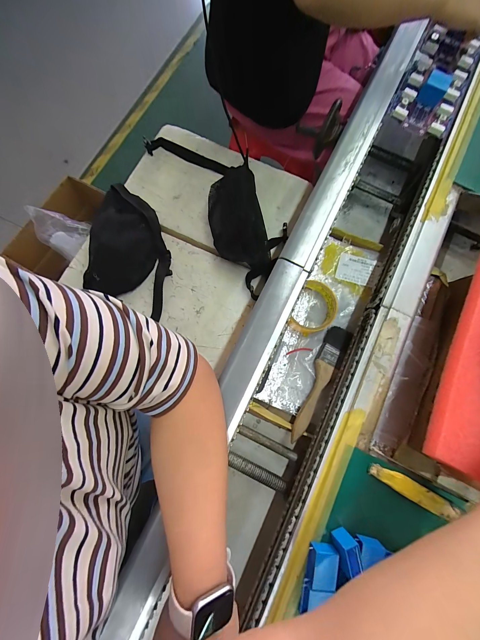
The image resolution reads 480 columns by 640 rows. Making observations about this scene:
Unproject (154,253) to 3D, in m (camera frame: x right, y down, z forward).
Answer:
(-0.199, -0.155, 0.584)

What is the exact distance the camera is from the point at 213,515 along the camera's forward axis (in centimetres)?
25.1

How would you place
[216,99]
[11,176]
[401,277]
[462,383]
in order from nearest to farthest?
1. [462,383]
2. [401,277]
3. [216,99]
4. [11,176]

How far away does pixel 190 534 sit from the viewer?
24.0 cm

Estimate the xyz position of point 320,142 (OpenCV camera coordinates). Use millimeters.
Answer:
(162, -359, 506)

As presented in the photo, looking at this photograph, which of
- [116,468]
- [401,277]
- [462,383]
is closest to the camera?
[116,468]

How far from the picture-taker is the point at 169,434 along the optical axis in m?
0.26

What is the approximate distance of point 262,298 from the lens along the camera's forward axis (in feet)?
1.15

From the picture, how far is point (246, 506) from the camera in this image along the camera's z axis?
396mm

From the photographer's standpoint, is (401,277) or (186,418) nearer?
(186,418)

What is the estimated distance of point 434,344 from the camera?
0.43 meters

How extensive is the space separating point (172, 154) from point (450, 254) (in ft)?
2.21

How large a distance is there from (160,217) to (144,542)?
0.61m

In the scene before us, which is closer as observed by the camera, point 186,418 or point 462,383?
point 186,418

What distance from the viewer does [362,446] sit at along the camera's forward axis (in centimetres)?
31.3

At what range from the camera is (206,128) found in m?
0.84

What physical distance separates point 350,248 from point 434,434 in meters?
0.32

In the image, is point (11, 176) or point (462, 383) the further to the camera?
point (11, 176)

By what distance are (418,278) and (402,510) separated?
302 millimetres

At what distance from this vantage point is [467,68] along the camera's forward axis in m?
0.45

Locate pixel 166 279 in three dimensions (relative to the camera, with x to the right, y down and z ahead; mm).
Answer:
(-173, -95, 592)

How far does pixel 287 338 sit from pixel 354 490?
0.22 meters

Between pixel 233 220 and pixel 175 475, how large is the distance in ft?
1.69
